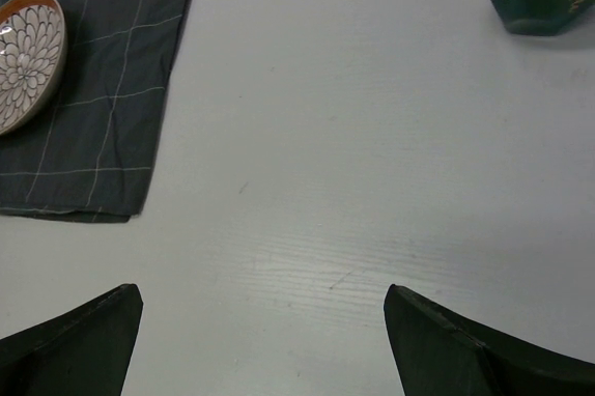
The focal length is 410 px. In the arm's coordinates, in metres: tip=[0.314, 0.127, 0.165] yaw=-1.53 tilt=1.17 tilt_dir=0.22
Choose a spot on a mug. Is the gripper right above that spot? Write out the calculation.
Mug: at (543, 10)
Where the gripper would land: (352, 321)
Error right in the image ≈ 0.143 m
Error up in the image ≈ 0.188 m
Image right, in the arm's axes = (cos(yaw), sin(yaw)) = (cos(-1.53), sin(-1.53)) = (0.041, -0.999)
Image up, in the arm's axes = (-sin(yaw), cos(yaw)) = (0.999, 0.041)
Move = error right · image right + error up · image up = 0.143 · (0.041, -0.999) + 0.188 · (0.999, 0.041) = (0.194, -0.135) m
Goal = tip + move = (0.314, 0.127) + (0.194, -0.135) = (0.508, -0.008) m
Length of the move = √(0.194² + (-0.135)²) = 0.236 m
Lined up (within 0.02 m)? 0.236 ≥ 0.02, so no
